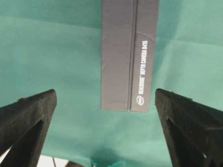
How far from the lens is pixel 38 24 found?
0.357m

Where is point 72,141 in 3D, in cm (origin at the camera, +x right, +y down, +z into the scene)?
(-6.2, 9.3, 42.8)

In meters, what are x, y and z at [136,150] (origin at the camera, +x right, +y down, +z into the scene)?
(0.039, 0.106, 0.424)

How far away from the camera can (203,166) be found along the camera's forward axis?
0.108m

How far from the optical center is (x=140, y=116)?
400 millimetres

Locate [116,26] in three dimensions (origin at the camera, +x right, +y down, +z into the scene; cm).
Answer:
(0.5, -5.6, 26.4)

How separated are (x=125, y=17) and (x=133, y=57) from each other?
0.138ft

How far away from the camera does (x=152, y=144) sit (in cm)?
41.6

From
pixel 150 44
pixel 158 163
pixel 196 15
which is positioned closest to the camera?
pixel 150 44

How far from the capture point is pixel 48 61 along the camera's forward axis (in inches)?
14.89

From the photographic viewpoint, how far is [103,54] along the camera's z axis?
27.7 cm

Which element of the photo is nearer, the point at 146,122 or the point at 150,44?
the point at 150,44

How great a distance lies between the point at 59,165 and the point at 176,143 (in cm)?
36.3

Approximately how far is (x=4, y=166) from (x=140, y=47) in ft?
0.611

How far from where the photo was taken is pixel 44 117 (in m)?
0.138

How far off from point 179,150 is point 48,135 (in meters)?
0.335

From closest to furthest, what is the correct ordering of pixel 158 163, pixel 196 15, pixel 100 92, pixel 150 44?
1. pixel 150 44
2. pixel 196 15
3. pixel 100 92
4. pixel 158 163

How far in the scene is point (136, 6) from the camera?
0.839ft

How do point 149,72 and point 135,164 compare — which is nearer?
point 149,72

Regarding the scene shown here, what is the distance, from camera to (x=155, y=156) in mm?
424

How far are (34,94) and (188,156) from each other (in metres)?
0.317

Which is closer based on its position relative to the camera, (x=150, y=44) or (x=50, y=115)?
(x=50, y=115)
